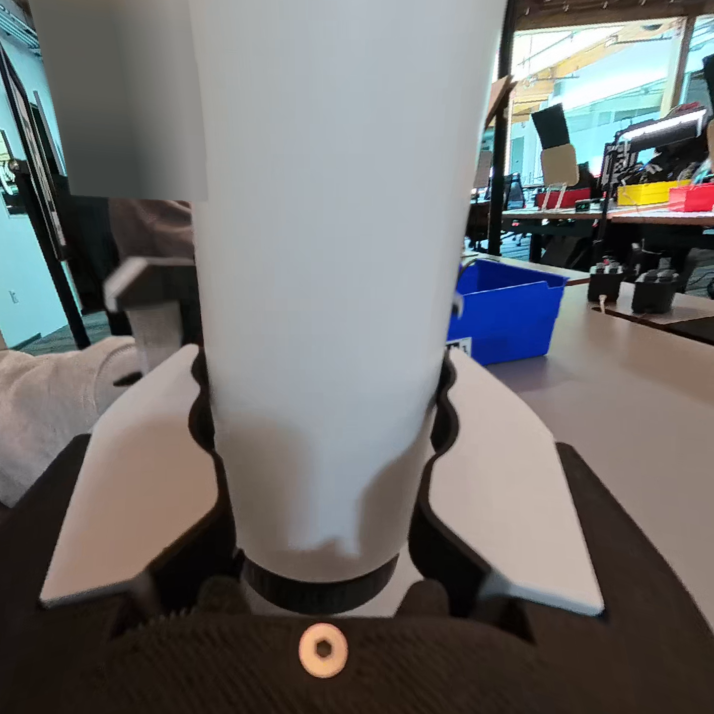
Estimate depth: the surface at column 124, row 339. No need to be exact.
Approximately 34 centimetres.
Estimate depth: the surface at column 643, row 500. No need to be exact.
Approximately 30 centimetres.
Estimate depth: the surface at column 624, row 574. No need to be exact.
Approximately 7 centimetres.
